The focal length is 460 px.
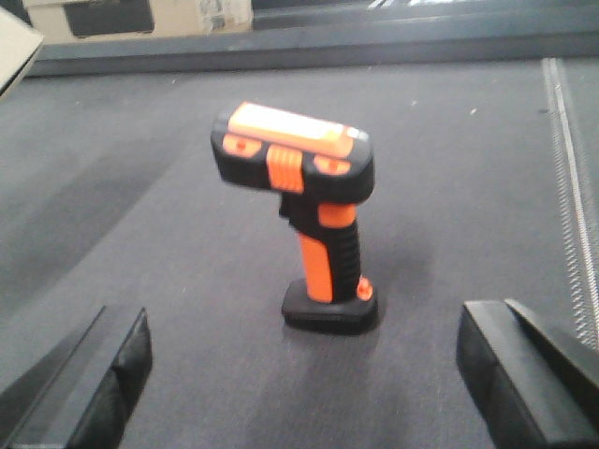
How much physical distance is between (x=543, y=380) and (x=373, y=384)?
0.868 feet

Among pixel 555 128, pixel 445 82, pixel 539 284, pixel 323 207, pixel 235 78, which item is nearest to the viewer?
pixel 323 207

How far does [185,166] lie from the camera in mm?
669

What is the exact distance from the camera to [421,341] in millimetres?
352

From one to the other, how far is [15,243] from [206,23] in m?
0.645

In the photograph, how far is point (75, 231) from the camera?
1.885ft

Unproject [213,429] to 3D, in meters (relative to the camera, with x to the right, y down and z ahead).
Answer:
(-0.058, 0.151, 0.320)

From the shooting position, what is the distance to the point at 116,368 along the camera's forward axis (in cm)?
8.8

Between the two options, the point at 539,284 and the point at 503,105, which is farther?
the point at 503,105

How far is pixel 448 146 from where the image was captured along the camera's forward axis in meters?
0.589

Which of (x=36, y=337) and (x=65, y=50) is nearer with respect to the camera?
(x=36, y=337)

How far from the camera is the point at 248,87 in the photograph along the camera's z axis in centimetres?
91.1

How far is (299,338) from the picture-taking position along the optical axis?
37.4cm

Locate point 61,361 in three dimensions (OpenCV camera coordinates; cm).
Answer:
(-4.4, 2.8, 8.7)

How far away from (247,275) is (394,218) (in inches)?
6.42

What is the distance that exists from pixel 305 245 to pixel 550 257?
22.4cm

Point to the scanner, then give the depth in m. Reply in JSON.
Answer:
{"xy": [314, 196], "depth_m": 0.290}

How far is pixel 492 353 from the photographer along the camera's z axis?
89 mm
